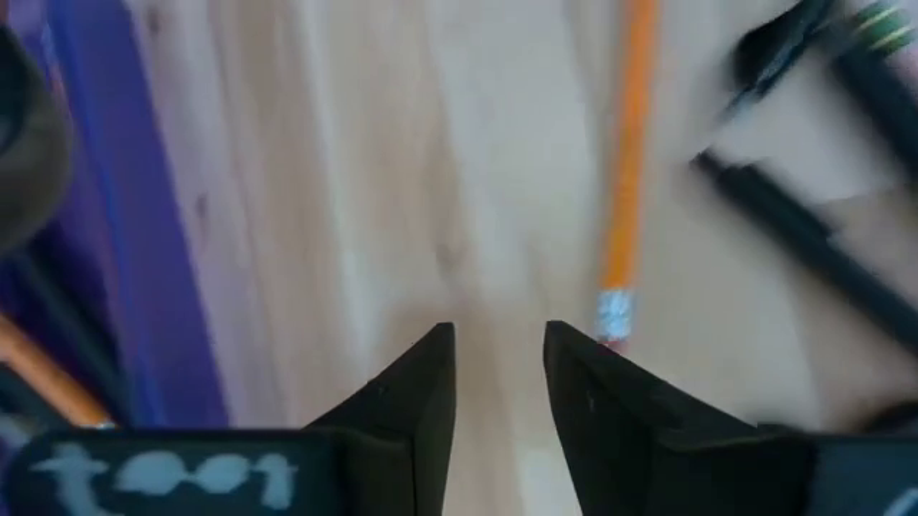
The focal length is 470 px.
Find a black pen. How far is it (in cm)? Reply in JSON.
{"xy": [748, 187], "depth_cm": 12.8}
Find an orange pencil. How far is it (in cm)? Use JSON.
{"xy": [626, 166], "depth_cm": 13.8}
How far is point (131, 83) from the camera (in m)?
0.158
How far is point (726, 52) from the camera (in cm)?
13.5
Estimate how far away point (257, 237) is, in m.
0.161
